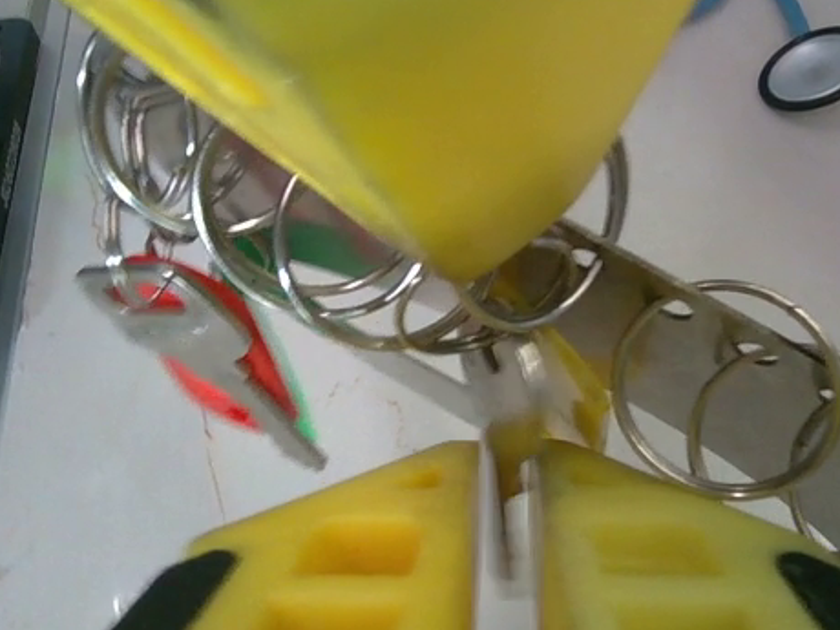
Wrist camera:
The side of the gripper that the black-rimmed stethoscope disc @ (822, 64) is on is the right.
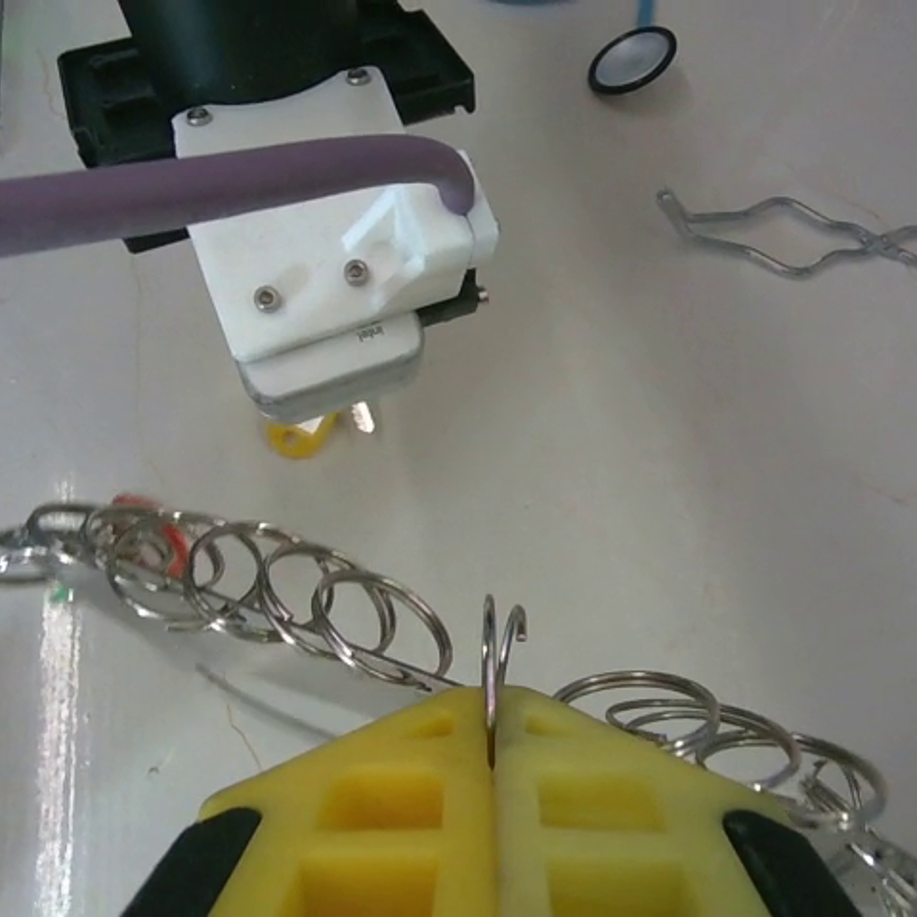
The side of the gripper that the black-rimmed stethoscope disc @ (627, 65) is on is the right.
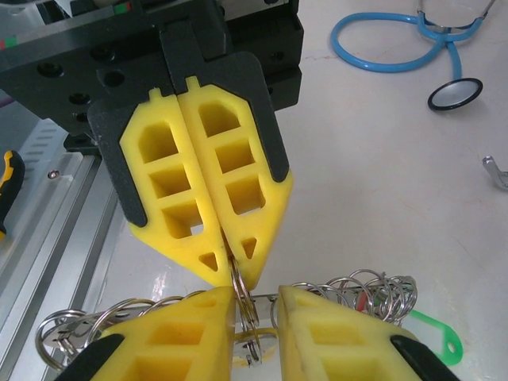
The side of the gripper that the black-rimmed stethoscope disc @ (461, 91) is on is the right.
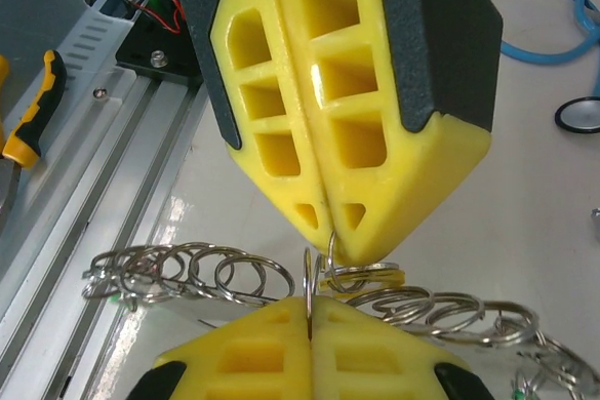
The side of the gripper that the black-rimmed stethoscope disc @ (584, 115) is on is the right.
